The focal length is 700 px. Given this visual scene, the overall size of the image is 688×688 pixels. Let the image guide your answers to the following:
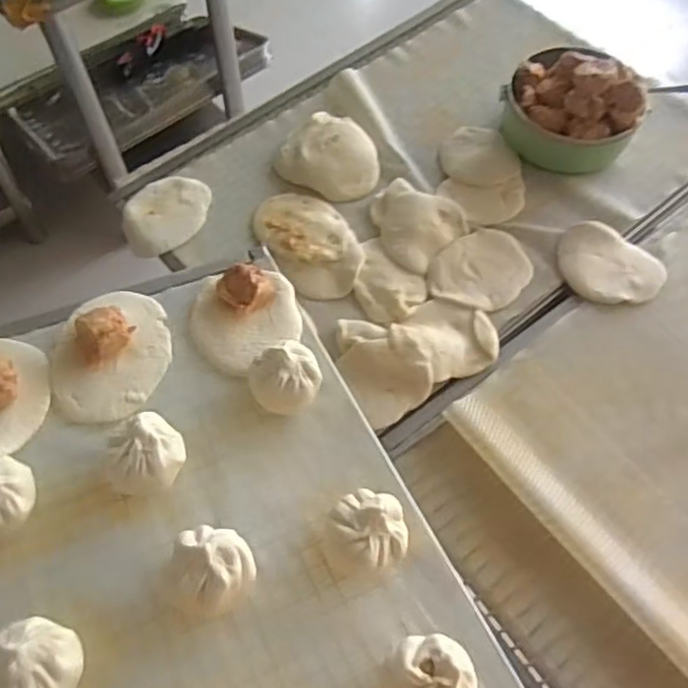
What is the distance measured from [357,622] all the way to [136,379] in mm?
235

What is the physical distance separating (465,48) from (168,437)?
0.65 meters

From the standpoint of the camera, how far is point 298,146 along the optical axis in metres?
0.76

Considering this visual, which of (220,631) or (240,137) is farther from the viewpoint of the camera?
(240,137)

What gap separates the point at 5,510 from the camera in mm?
432

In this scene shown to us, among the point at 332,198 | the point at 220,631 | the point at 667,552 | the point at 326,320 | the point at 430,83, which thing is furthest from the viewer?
the point at 430,83

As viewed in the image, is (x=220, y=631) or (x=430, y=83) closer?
(x=220, y=631)

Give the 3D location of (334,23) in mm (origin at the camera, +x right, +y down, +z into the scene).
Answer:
(-30, -1034, 2190)

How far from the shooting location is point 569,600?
563mm

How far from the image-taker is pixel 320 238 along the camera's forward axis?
2.342 ft

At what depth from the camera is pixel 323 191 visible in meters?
0.76

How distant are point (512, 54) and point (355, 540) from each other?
26.38 inches

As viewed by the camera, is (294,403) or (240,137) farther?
(240,137)

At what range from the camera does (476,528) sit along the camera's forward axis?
598mm

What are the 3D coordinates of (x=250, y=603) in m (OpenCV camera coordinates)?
(-0.060, 0.163, 0.450)

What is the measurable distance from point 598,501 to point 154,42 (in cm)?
155.7

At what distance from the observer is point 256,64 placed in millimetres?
1588

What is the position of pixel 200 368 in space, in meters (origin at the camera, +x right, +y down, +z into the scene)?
(-0.113, 0.019, 0.546)

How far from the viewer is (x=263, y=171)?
77.3 centimetres

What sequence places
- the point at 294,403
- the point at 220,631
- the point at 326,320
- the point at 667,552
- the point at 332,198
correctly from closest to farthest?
the point at 220,631 → the point at 294,403 → the point at 667,552 → the point at 326,320 → the point at 332,198

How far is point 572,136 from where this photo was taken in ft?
2.40

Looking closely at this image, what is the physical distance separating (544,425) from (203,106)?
55.48 inches

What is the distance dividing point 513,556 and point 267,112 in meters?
0.55
